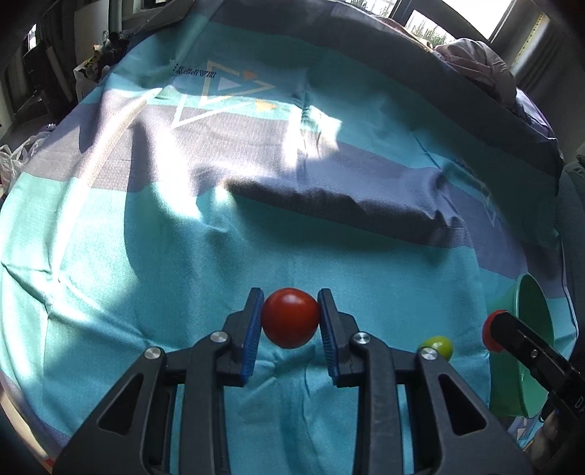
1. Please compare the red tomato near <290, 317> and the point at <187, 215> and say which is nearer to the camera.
red tomato near <290, 317>
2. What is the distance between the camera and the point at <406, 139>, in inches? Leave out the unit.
13.9
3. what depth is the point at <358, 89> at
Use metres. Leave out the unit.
0.348
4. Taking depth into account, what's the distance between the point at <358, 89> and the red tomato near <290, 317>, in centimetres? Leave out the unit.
42.7
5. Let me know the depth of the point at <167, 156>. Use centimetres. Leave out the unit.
18.6
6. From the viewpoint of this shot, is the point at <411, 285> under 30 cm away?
Yep.
